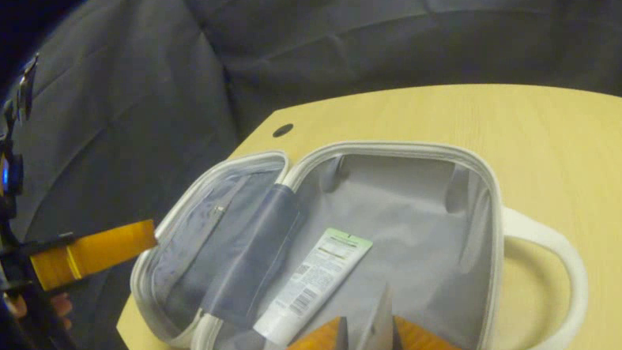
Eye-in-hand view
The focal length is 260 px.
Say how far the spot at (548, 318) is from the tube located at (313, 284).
0.226 m
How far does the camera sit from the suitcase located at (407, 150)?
0.250 m
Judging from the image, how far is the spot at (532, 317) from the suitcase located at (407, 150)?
0.215 m
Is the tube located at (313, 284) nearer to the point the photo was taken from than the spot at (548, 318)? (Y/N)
N
